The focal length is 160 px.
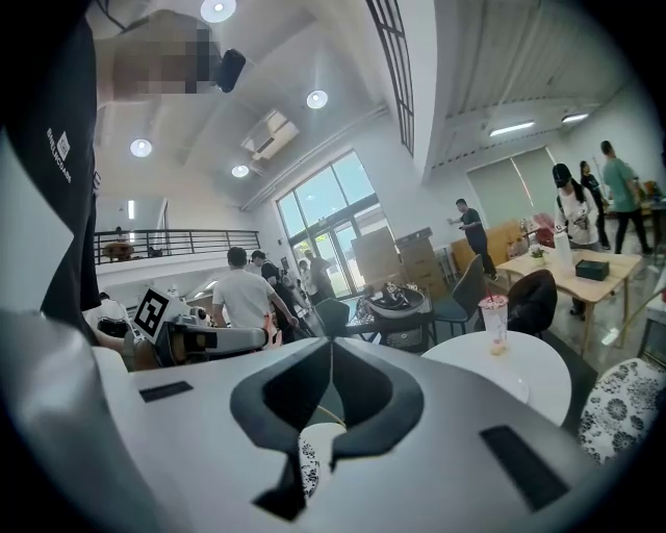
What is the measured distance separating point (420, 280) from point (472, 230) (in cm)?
156.6

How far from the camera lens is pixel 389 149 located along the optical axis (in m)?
3.608

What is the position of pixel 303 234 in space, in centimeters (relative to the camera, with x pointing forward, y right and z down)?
(538.2, -106.7, -93.6)

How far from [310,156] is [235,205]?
10.913 feet

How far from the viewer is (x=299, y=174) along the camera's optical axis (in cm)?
482.5

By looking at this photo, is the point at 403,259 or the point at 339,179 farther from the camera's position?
the point at 339,179

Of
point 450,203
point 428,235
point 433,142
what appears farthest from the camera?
point 450,203

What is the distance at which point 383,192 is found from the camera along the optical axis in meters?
3.904

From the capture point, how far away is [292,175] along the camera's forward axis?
16.139ft

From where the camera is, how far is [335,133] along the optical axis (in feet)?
12.198

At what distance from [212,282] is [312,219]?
4.410 metres

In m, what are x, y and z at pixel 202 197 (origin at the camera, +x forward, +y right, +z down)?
(4.148, -4.412, -2.157)

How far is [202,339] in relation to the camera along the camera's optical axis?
14.3 cm

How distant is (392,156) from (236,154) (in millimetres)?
4748

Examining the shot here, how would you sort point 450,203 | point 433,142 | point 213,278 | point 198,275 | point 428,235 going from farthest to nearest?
1. point 213,278
2. point 198,275
3. point 450,203
4. point 428,235
5. point 433,142

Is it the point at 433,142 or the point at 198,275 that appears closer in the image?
the point at 433,142

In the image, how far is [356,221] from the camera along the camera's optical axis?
181.40 inches

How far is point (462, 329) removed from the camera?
942 mm

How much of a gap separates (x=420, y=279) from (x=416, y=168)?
8.539 feet

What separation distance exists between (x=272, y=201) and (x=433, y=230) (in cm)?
535.8

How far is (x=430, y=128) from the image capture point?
1.494 meters

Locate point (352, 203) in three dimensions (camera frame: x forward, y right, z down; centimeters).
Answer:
(457.1, 55.3, -175.4)

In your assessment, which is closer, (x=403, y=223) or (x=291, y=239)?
(x=403, y=223)
